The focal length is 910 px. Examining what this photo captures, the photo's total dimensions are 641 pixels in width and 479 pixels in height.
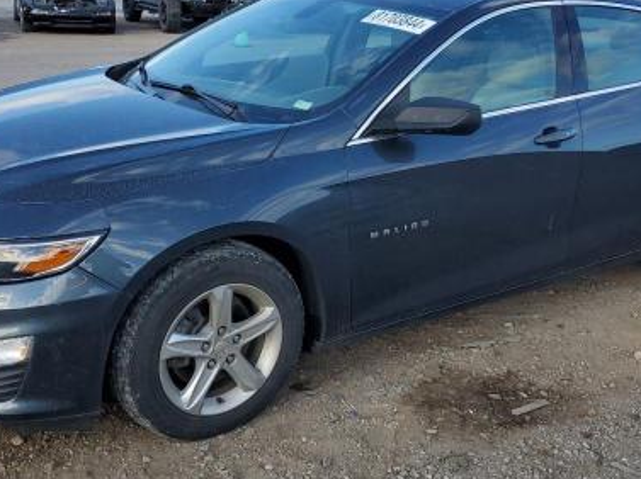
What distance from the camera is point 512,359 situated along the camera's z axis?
13.5 feet

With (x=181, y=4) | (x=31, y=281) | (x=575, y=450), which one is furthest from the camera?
(x=181, y=4)

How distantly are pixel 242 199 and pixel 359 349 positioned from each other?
4.17ft

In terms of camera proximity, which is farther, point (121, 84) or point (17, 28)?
point (17, 28)

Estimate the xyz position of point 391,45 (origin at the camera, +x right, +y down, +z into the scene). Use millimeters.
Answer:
(295, -803, 3749)

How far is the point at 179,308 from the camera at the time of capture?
3.08 meters

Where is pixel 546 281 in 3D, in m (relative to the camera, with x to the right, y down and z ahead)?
(1.06, 0.19, 4.28)

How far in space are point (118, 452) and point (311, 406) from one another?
0.78 metres

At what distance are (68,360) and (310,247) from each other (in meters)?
0.94

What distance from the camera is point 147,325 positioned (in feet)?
9.92

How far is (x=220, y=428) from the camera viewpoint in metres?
3.34

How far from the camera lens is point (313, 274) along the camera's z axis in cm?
341

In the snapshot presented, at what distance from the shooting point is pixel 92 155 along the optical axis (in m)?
3.15

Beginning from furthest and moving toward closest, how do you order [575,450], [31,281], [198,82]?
[198,82]
[575,450]
[31,281]

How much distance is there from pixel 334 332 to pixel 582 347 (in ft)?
4.47

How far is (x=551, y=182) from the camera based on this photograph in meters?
4.05

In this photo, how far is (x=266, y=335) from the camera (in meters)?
3.40

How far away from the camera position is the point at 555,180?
4054mm

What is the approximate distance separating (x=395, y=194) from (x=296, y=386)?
2.99ft

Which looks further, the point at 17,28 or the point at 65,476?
the point at 17,28

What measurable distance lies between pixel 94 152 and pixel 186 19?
59.7 feet

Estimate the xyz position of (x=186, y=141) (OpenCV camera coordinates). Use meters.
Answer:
(-0.48, -0.35, 3.25)

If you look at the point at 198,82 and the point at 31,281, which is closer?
the point at 31,281
